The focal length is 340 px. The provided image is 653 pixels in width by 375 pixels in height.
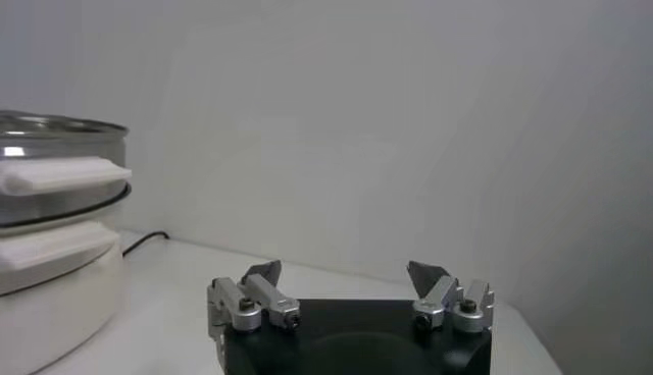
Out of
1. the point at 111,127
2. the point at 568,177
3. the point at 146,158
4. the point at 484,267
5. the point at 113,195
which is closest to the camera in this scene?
the point at 113,195

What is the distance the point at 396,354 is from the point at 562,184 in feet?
1.534

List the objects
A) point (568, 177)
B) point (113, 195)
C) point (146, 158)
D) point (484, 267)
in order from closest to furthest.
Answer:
point (113, 195), point (568, 177), point (484, 267), point (146, 158)

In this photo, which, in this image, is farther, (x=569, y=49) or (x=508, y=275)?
(x=508, y=275)

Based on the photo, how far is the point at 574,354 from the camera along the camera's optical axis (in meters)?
0.519

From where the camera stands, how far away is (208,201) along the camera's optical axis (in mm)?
604

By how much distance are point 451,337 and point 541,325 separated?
493 mm

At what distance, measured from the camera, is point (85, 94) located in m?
0.629

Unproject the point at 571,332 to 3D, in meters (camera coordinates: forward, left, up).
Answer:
(0.514, -0.370, -0.216)

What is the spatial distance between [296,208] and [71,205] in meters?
0.325

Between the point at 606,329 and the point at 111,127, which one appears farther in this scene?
the point at 606,329

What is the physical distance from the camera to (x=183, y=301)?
43.9 centimetres

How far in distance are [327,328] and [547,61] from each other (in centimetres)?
48.5

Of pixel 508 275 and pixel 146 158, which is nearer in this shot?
pixel 508 275

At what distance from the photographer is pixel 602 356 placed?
51.1 centimetres

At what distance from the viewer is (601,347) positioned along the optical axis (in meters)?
0.509

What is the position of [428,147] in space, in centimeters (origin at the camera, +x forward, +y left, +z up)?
(50.5, -14.6, 6.6)

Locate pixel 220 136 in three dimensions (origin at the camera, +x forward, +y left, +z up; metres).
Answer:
(0.579, 0.187, 0.095)

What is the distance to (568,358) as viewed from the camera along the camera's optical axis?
522 millimetres

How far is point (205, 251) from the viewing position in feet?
1.956

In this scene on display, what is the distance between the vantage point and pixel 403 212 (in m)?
0.532

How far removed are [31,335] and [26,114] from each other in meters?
0.306

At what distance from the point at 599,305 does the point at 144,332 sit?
24.35 inches
